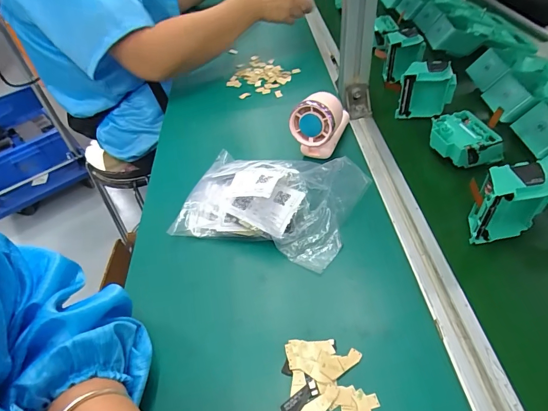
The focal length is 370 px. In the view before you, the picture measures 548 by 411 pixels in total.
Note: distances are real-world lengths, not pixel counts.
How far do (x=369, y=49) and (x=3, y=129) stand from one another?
1.563m

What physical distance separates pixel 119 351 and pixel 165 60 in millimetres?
555

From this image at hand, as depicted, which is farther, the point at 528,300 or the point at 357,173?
the point at 357,173

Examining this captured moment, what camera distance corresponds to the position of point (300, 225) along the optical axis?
15.74 inches

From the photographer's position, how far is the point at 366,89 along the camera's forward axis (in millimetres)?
580

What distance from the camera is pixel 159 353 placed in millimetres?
332

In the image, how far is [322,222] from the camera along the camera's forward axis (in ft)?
1.313

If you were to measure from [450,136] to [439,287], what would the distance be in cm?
22.4

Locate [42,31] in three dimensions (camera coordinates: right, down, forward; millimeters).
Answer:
(-413, -311, 657)

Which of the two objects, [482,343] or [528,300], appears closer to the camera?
[482,343]

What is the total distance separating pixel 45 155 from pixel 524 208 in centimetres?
158.3

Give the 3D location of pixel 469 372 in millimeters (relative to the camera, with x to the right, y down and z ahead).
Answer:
(160, 137, 301)

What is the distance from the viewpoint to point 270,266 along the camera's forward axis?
393 millimetres

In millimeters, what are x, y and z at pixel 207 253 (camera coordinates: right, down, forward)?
(-75, 54, 415)

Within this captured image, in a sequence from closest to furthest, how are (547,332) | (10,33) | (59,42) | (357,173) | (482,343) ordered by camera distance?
(482,343), (547,332), (357,173), (59,42), (10,33)

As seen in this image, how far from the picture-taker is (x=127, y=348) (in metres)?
0.300

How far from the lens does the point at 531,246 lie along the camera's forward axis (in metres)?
0.390

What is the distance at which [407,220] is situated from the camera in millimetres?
420

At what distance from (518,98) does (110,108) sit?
765mm

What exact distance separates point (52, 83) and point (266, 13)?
19.19 inches

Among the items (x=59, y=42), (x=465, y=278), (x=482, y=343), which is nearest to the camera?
(x=482, y=343)

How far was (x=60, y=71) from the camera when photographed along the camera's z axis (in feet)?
2.467

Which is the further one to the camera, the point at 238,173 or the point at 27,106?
the point at 27,106
